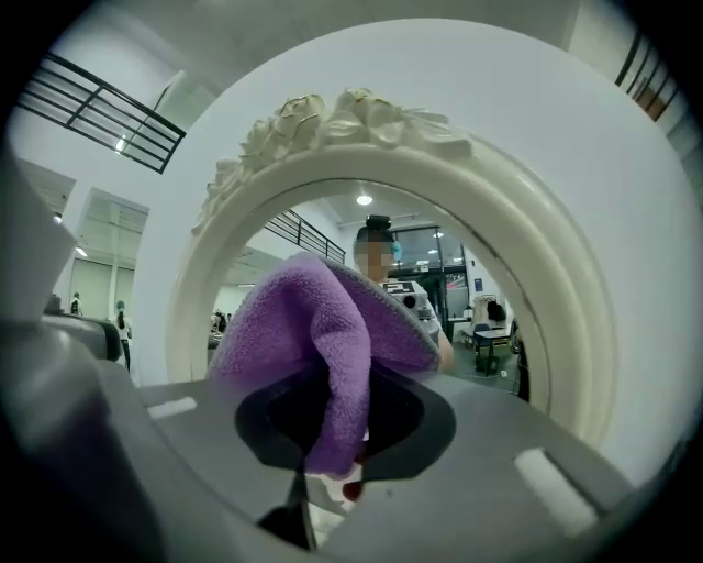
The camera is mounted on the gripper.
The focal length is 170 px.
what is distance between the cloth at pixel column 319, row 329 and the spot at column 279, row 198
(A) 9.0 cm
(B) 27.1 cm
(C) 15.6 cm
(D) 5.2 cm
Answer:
(C) 15.6 cm
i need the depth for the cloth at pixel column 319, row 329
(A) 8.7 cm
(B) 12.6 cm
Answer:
(A) 8.7 cm
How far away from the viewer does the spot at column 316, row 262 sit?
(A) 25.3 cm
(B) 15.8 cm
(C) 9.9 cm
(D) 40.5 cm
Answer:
(C) 9.9 cm
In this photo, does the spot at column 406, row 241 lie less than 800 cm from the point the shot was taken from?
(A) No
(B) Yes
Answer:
(B) Yes
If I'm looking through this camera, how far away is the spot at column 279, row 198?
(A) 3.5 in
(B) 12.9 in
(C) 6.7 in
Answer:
(C) 6.7 in
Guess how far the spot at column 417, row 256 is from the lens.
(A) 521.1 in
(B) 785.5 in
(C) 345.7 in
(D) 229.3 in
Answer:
(D) 229.3 in
